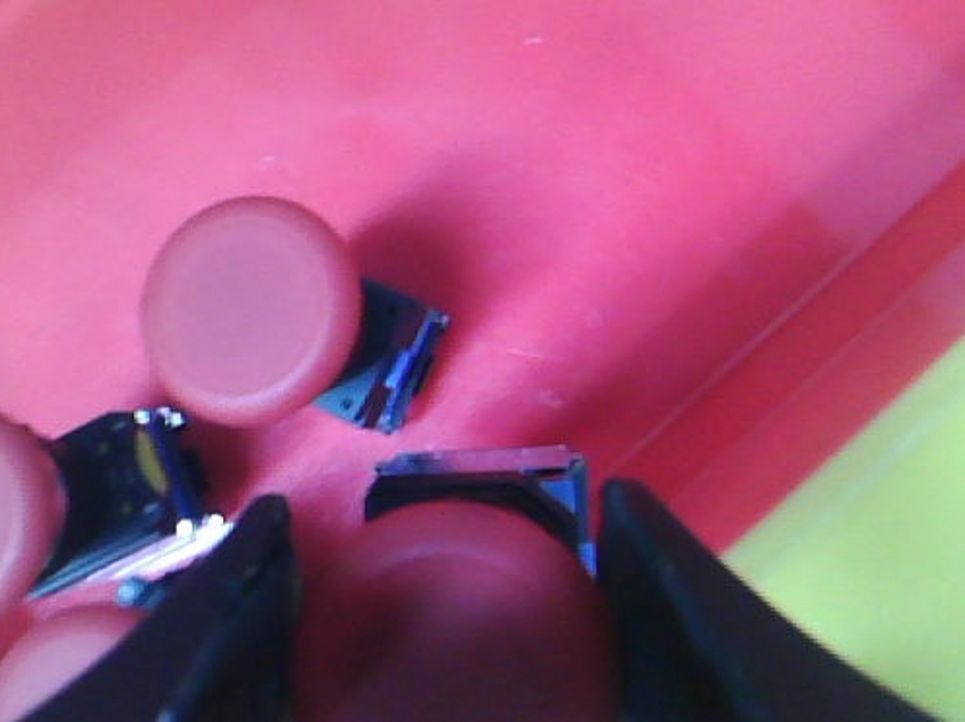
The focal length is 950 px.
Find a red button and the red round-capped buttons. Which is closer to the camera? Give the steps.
Red button: pixel (449, 664), depth ≈ 9.8 cm
Red round-capped buttons: pixel (253, 313), depth ≈ 15.6 cm
Compare the depths: 9.8 < 15.6
Closer to the camera: red button
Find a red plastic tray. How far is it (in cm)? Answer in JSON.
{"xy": [639, 94], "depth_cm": 22.6}
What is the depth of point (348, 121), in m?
0.237
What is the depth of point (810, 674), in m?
0.074
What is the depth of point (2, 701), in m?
0.146
